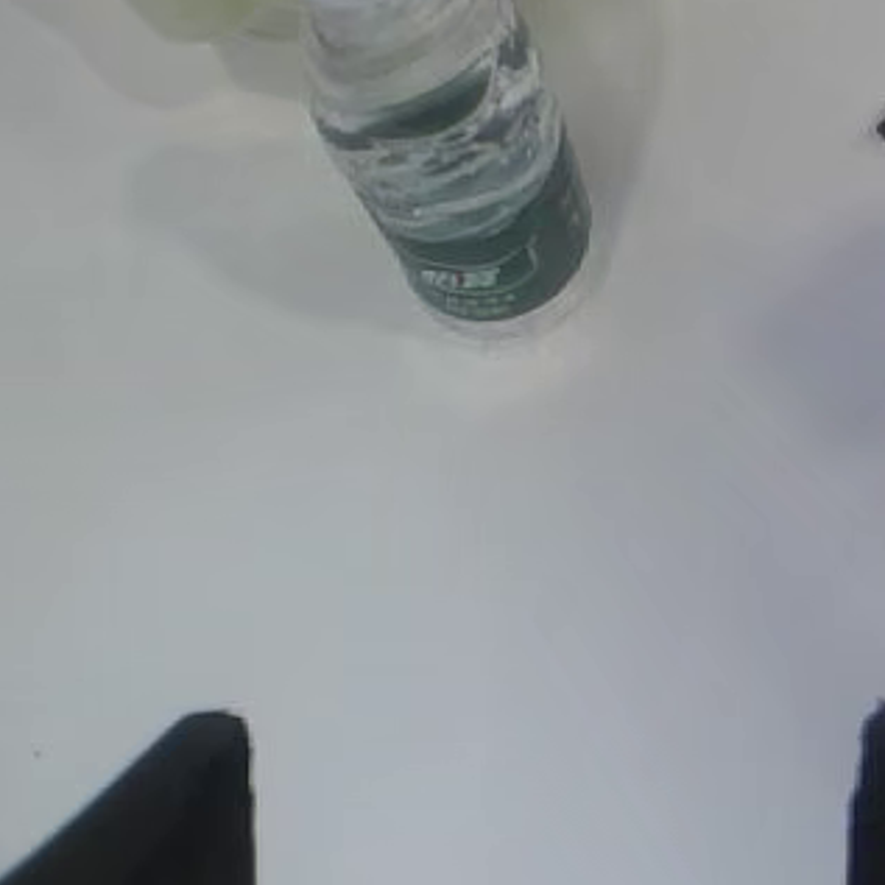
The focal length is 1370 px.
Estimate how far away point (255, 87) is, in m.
0.48
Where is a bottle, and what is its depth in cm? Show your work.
Pixel: (439, 118)
Endpoints: (321, 135), (525, 33)
Size in pixels = sqrt((525 - 321)^2 + (135 - 33)^2) = 228 px
Real size ≈ 5.4 cm
Depth = focal length * real size / size in pixels = 1370 * 5.4 / 228 = 32.4 cm
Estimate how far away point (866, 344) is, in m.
0.41
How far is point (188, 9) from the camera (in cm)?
45.3
